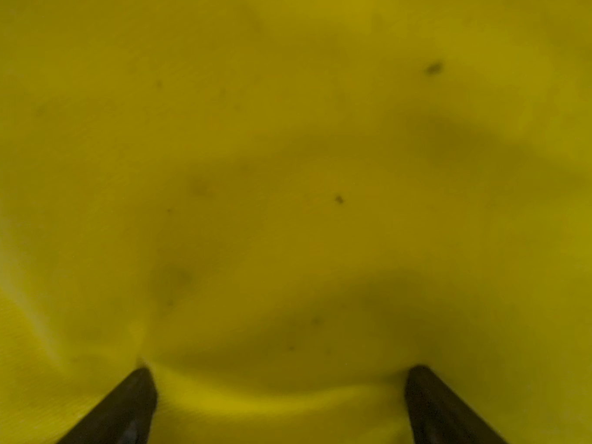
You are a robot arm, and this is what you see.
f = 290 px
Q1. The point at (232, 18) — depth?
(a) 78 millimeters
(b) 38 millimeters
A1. (a)

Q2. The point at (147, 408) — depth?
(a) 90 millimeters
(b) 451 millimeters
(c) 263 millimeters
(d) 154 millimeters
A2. (a)

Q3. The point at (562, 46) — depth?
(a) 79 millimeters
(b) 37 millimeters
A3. (a)

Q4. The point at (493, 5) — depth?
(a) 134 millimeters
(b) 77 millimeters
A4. (b)

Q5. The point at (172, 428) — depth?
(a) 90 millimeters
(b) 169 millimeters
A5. (a)

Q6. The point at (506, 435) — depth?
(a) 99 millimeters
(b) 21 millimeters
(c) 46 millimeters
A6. (a)

